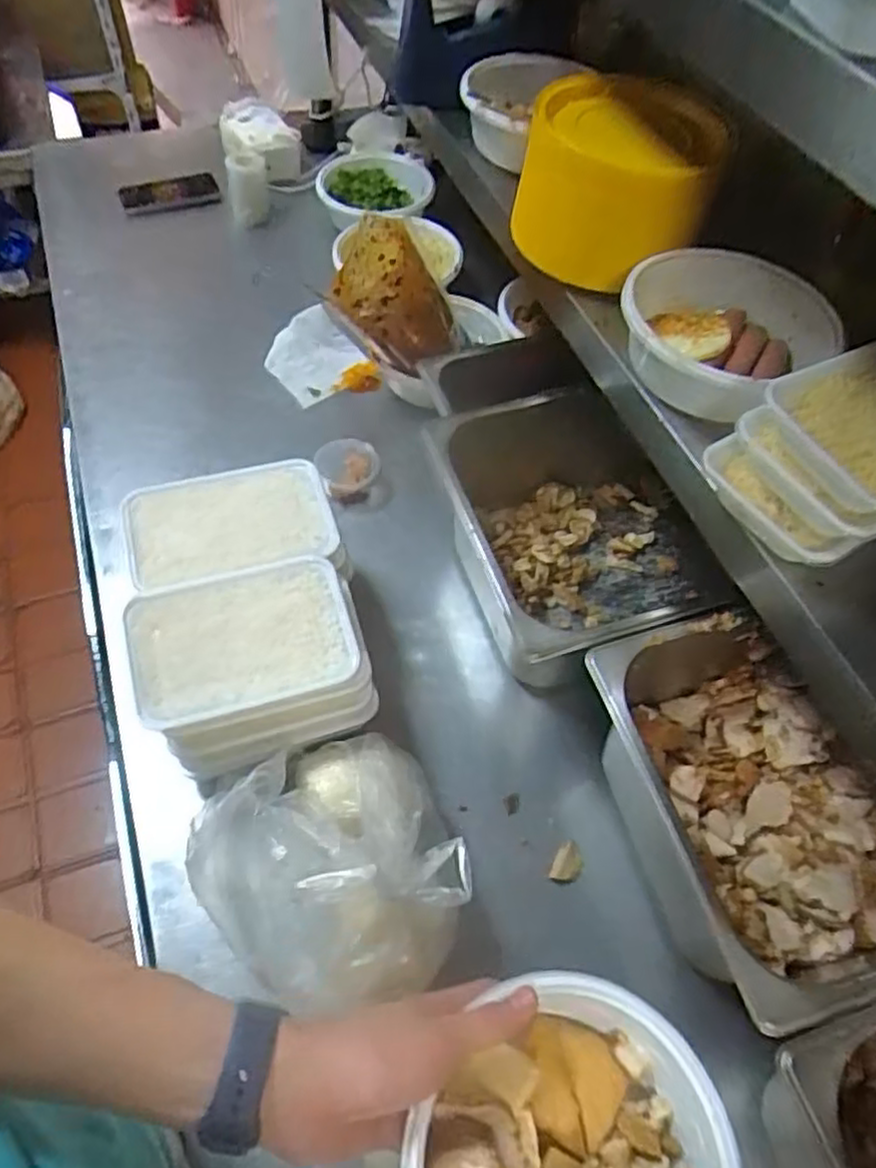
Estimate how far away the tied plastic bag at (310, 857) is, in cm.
52.5
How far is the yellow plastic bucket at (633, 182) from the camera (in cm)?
63.4
